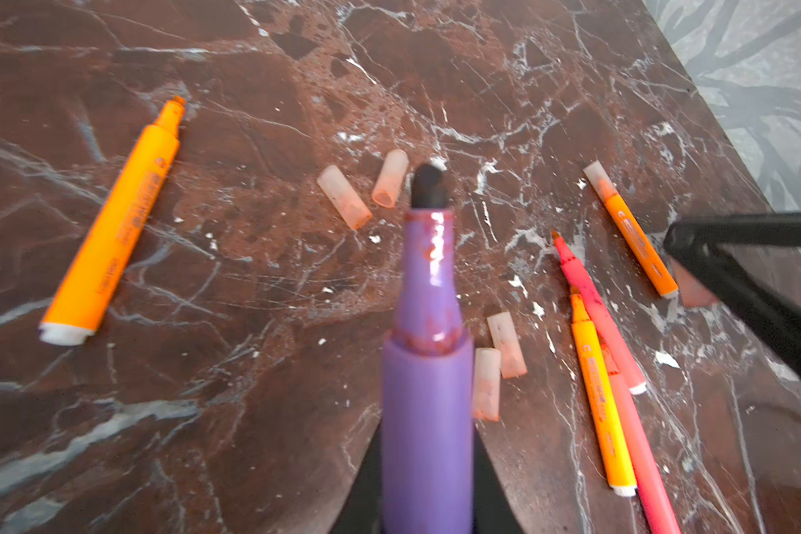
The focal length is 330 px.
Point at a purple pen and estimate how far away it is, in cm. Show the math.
Position in the image: (428, 345)
Opposite edges: (383, 348), (473, 349)
Span in pixels = √((473 - 383)² + (349 - 348)²) = 90 px
True span ≈ 1.4 cm
Depth = focal length × true span / span in pixels = 330 × 1.4 / 90 = 5.1 cm
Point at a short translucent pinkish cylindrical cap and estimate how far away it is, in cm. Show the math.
Position in the image: (333, 182)
Opposite edges: (324, 170), (363, 224)
Span in pixels = √((363 - 324)² + (224 - 170)²) = 67 px
True span ≈ 3.8 cm
Depth = focal length × true span / span in pixels = 330 × 3.8 / 67 = 18.7 cm
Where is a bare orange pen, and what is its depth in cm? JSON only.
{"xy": [649, 260], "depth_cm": 30.3}
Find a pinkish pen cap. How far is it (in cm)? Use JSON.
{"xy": [501, 322], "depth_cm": 21.3}
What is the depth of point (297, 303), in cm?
17.7
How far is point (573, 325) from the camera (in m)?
0.24
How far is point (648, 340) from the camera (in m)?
0.28
